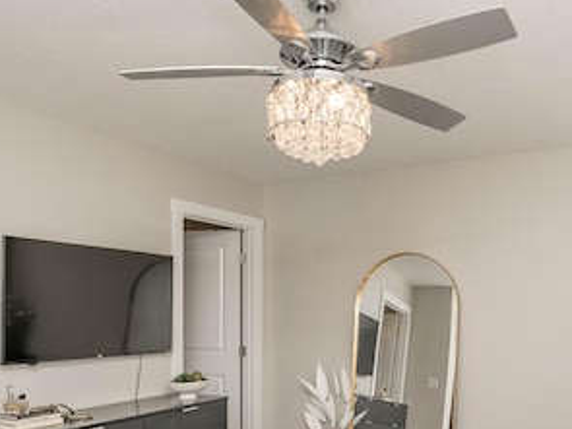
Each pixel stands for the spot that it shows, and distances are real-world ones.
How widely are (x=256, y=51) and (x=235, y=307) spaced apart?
2815mm

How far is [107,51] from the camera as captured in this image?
2.77 m

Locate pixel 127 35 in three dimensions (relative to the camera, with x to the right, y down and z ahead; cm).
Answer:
(-63, -70, 261)

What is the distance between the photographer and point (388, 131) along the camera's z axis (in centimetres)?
374

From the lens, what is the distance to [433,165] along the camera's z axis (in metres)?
4.45

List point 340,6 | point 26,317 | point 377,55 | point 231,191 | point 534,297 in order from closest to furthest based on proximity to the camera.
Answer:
point 377,55, point 340,6, point 26,317, point 534,297, point 231,191

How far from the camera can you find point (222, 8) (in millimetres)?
2343

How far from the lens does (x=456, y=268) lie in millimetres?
4264

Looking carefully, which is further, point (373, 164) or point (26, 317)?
point (373, 164)

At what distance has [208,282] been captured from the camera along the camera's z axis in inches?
202

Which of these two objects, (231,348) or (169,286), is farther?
(231,348)

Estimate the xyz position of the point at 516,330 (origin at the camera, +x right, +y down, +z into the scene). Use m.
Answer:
(1.62, 0.82, 3.94)

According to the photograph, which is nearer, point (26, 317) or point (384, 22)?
point (384, 22)

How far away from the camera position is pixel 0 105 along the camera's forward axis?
3453 mm

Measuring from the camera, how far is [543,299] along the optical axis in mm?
3876

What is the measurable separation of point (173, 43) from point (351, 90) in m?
1.13

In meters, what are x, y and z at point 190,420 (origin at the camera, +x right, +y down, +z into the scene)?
(-0.59, 1.30, 3.71)

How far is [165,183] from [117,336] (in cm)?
116

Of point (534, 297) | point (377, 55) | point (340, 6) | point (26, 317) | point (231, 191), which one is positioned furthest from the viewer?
point (231, 191)

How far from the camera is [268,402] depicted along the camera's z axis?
499 cm

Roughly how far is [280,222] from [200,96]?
207cm

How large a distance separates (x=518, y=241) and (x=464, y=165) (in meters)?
0.69

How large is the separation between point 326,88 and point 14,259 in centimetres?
224
